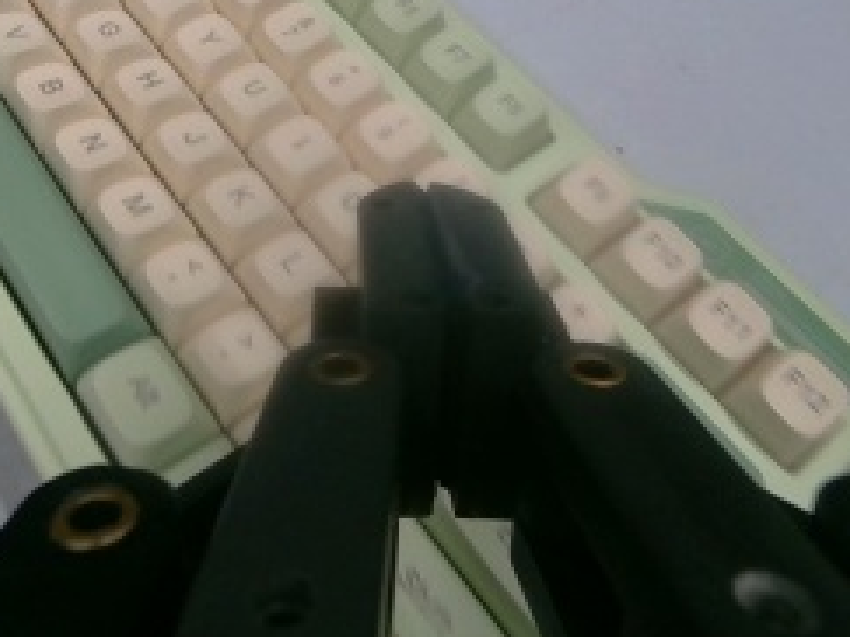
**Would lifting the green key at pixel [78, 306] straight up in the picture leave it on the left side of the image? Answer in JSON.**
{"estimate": "yes"}

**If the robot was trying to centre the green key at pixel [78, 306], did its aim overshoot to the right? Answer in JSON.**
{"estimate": "yes"}

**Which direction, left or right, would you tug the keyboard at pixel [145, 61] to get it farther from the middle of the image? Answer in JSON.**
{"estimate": "left"}

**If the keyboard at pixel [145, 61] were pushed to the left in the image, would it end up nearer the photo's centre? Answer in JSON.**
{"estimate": "no"}

